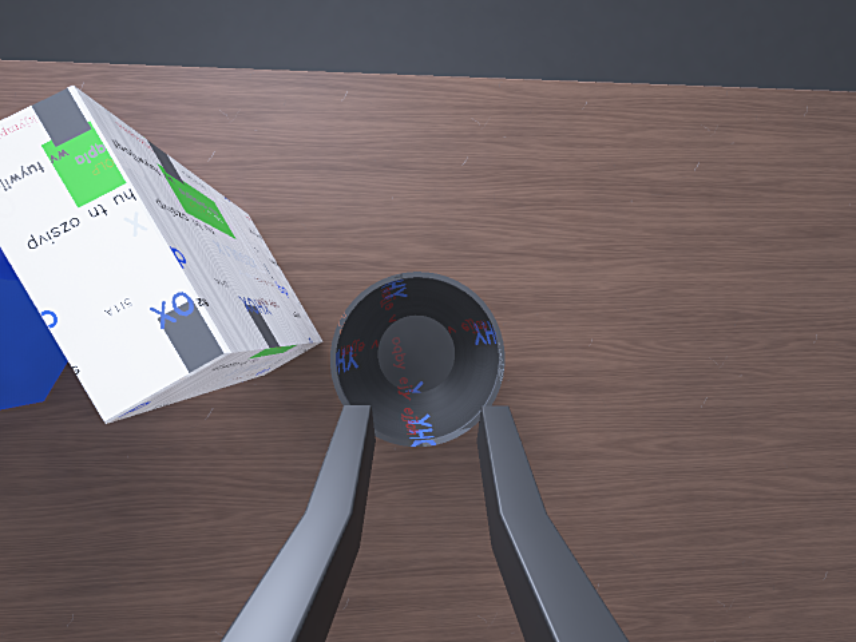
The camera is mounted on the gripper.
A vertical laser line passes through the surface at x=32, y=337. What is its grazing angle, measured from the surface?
around 0 deg
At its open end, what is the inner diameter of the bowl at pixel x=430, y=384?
around 93 mm
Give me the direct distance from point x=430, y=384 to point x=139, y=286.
around 168 mm
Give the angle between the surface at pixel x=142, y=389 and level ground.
around 1 deg
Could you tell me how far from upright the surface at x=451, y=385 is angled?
around 38 deg
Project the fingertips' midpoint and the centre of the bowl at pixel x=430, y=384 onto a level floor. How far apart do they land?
around 8 mm
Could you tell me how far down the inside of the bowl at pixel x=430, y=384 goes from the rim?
around 43 mm
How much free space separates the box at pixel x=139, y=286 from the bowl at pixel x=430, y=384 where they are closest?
around 15 mm
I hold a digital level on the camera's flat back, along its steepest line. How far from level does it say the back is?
around 4 deg
